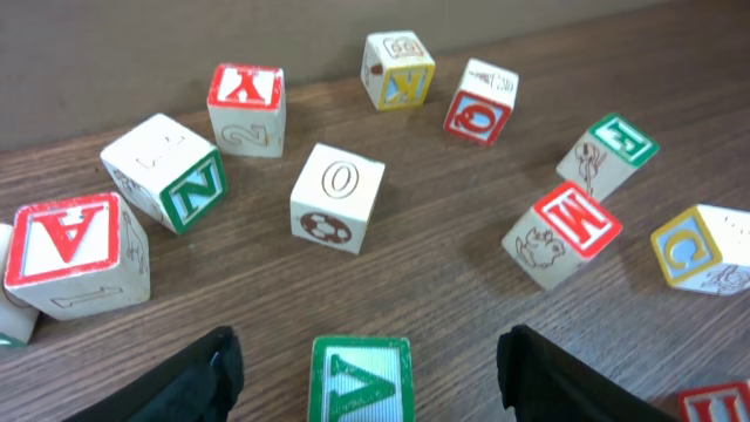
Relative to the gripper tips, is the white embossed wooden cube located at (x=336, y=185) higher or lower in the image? Higher.
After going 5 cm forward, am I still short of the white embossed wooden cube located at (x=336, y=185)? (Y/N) Y.
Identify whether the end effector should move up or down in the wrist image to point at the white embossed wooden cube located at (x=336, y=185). Up.
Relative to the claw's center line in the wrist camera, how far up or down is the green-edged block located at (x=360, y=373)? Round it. 2 cm down.
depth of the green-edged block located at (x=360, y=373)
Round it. About 11 cm.
